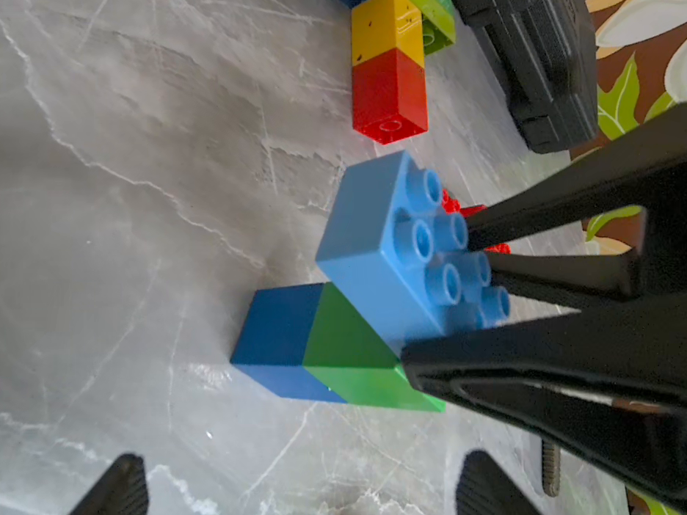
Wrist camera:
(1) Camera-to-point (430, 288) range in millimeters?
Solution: Roughly 123 mm.
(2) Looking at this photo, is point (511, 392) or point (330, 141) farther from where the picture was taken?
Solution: Point (330, 141).
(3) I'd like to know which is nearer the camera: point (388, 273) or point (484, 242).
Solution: Point (388, 273).
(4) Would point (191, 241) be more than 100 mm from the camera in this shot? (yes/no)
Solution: Yes.
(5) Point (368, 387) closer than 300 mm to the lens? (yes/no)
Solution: Yes.
